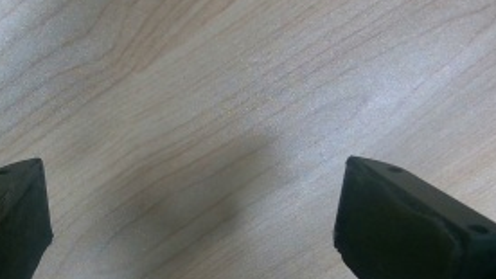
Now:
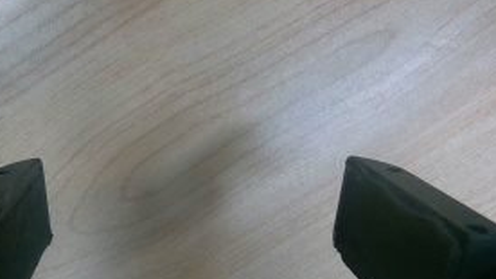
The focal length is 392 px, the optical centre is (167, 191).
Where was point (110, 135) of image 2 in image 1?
[81, 210]
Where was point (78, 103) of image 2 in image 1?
[47, 180]
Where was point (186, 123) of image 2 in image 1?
[156, 195]
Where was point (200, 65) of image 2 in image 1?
[167, 138]
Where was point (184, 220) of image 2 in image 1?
out of view
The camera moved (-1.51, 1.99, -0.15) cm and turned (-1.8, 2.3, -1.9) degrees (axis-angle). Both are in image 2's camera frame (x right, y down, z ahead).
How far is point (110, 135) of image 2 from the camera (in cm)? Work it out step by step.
Match in image 1: (81, 210)
Lens distortion: small
Corrected for the turn = (81, 210) rotated by (1.8, -2.3, 1.9) degrees = (64, 195)
Parallax in y = 195 - 135 = 60 px
Pixels from centre = 195 - 191 = 4 px
Depth = (focal length * move down - pixels from centre * move ahead) / parallax = (392 * 1.99 - 4 * (-0.15)) / 60 = (780.08 - (-0.6)) / 60 = 780.68 / 60 = 13.0 cm
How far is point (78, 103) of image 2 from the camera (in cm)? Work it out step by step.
Match in image 1: (47, 180)
Lens distortion: small
Corrected for the turn = (47, 180) rotated by (1.8, -2.3, 1.9) degrees = (30, 163)
Parallax in y = 163 - 103 = 60 px
Pixels from centre = 163 - 191 = -28 px
Depth = (focal length * move down - pixels from centre * move ahead) / parallax = (392 * 1.99 - (-28) * (-0.15)) / 60 = (780.08 - 4.2) / 60 = 775.88 / 60 = 12.9 cm
